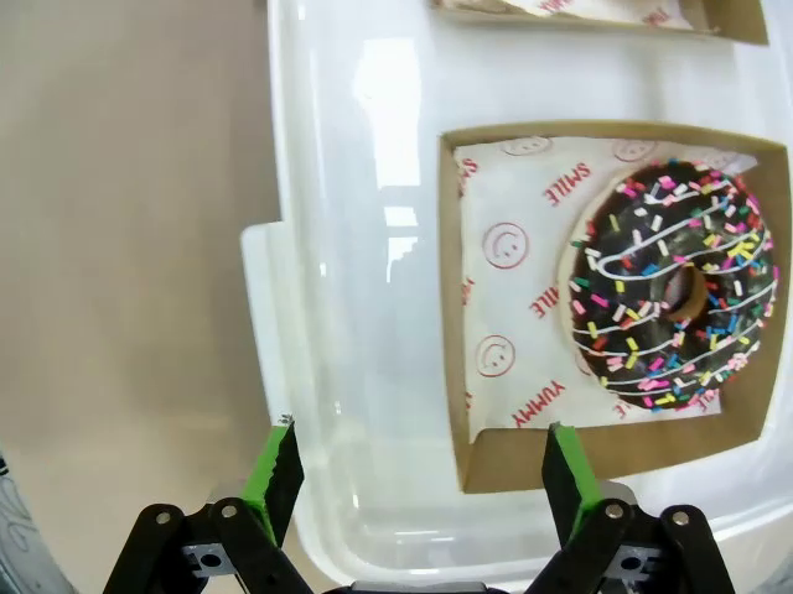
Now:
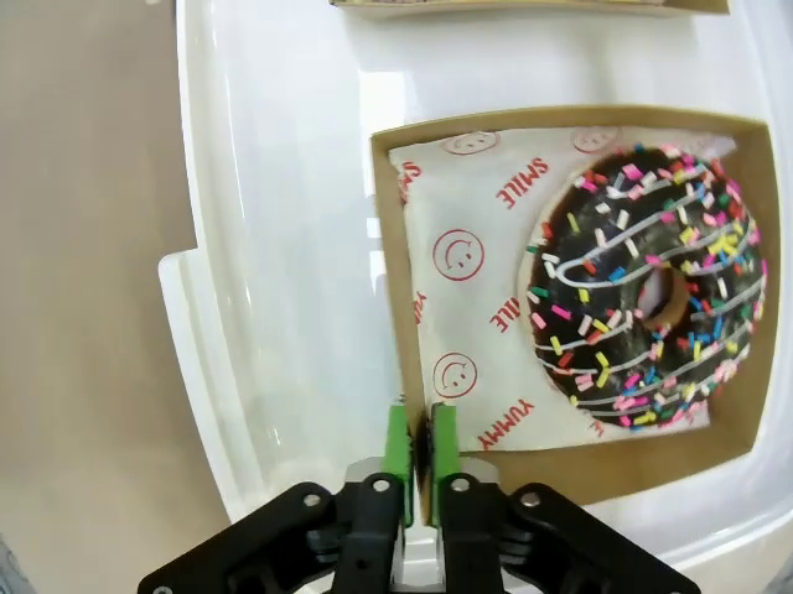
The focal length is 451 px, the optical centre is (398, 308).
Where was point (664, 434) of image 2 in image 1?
[680, 419]
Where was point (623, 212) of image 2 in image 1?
[657, 216]
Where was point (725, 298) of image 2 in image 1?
[740, 298]
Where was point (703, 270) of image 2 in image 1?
[722, 271]
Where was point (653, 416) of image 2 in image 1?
[672, 398]
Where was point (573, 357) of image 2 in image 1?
[606, 340]
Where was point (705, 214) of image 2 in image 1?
[727, 223]
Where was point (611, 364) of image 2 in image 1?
[639, 348]
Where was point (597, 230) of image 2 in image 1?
[635, 231]
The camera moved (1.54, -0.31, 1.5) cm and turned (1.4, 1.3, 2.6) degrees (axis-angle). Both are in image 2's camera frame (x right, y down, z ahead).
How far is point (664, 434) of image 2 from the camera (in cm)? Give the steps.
Match in image 1: (680, 419)
Lens distortion: too large to triangulate
Depth ≈ 15.8 cm
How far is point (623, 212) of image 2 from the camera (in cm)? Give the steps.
Match in image 1: (657, 216)
Lens distortion: too large to triangulate
Depth ≈ 11.3 cm
